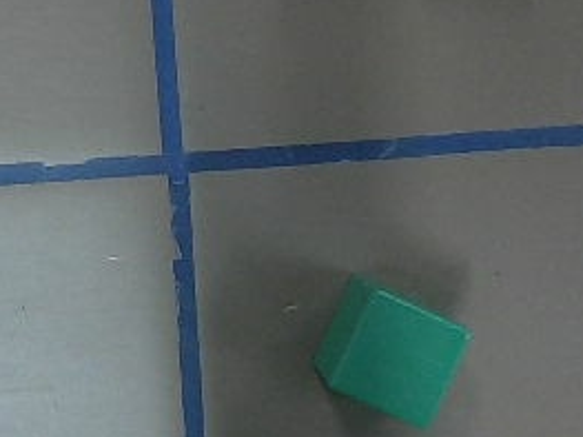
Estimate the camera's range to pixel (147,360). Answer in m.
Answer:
0.497 meters
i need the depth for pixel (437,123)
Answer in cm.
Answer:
50.6 centimeters
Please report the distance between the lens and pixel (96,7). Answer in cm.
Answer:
47.8 centimeters
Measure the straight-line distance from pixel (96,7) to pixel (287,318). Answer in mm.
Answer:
175 millimeters
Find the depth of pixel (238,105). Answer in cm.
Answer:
49.1 centimeters
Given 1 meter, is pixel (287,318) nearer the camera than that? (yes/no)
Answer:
yes
